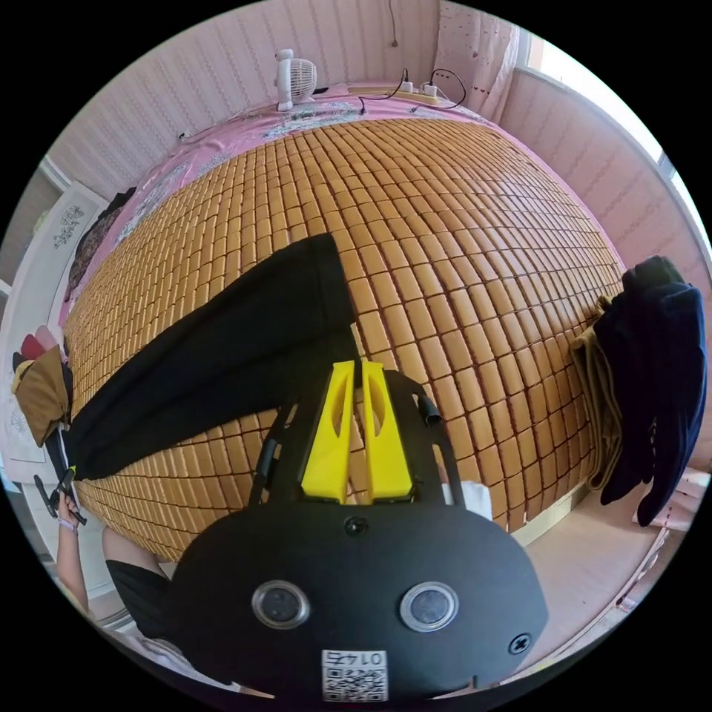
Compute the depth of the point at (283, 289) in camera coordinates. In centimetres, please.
21.9 centimeters.
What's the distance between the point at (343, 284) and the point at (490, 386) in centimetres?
18.8 centimeters.
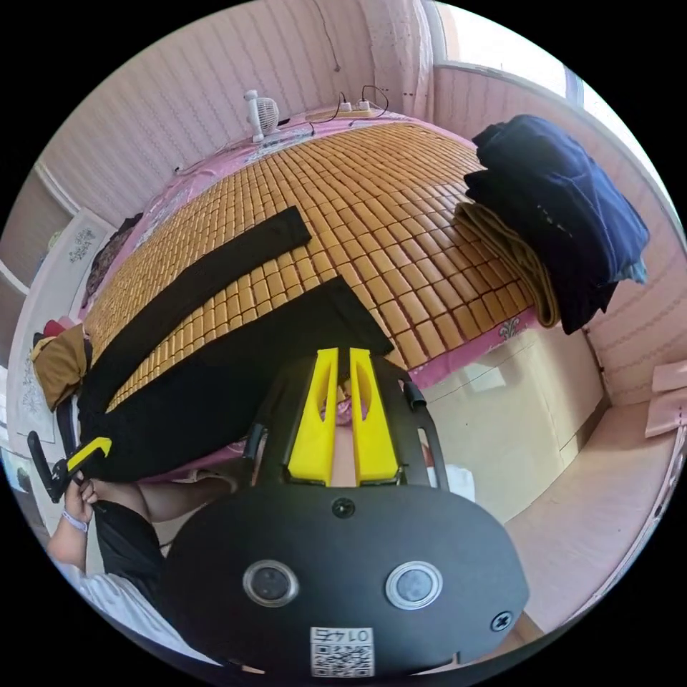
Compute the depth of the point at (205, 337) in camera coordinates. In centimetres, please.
27.4 centimeters.
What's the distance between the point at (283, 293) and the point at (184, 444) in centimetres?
27.7 centimeters.
